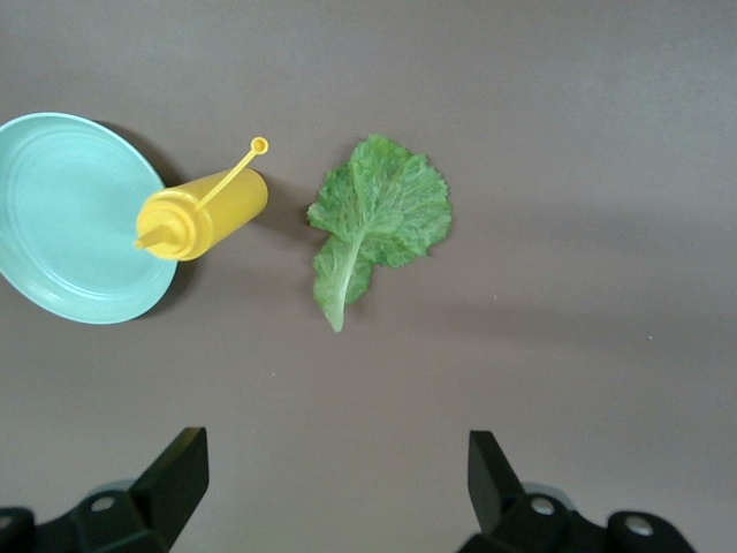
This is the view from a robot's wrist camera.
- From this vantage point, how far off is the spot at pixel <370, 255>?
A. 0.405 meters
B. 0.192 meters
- A. 0.405 meters
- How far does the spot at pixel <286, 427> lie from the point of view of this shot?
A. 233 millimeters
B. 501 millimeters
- B. 501 millimeters
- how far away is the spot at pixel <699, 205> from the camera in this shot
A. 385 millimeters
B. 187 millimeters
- A. 385 millimeters
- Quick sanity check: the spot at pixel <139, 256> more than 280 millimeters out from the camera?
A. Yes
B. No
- A. Yes
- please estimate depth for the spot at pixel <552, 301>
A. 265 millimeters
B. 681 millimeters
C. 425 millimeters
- C. 425 millimeters
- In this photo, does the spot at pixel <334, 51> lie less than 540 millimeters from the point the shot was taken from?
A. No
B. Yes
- B. Yes
